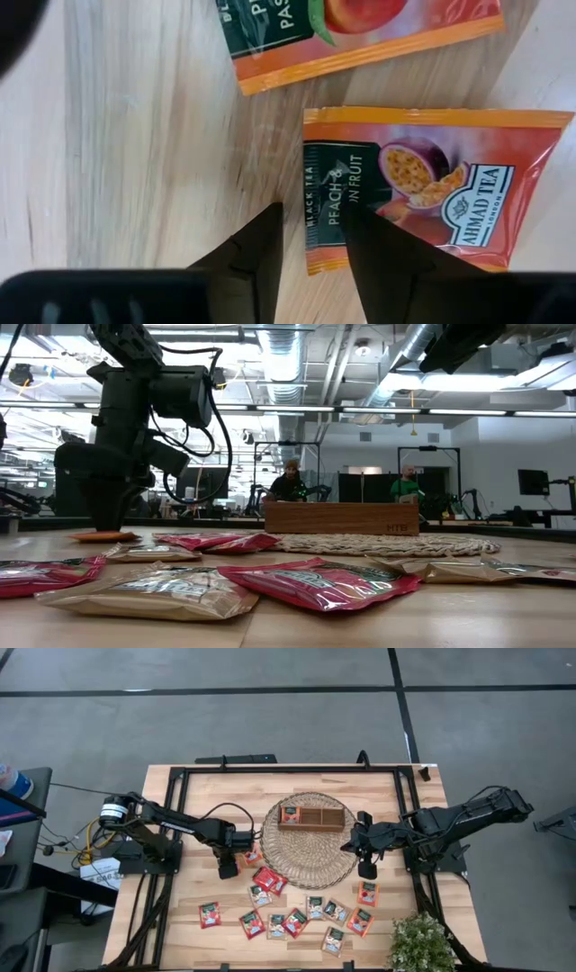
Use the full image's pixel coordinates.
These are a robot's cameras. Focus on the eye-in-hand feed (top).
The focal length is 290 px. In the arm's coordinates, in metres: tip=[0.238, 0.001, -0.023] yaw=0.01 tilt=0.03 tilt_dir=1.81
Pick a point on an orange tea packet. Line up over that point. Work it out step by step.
Orange tea packet: at (423, 198)
Where the gripper would land: (316, 215)
Error right in the image ≈ 0.030 m
Error up in the image ≈ 0.015 m
Image right, in the arm's axes = (cos(yaw), sin(yaw)) = (cos(0.01), sin(0.01)) = (1.000, 0.010)
Image up, in the arm's axes = (-sin(yaw), cos(yaw)) = (-0.010, 1.000)
Move = error right × image right + error up × image up = 0.030 × (1.000, 0.010) + 0.015 × (-0.010, 1.000) = (0.030, 0.015) m
New position = tip + move = (0.238, 0.001) + (0.030, 0.015) = (0.268, 0.016) m
Length of the move = √(0.030² + 0.015²) = 0.034 m
Already lined up (within 0.02 m)? 0.034 ≥ 0.02, so no
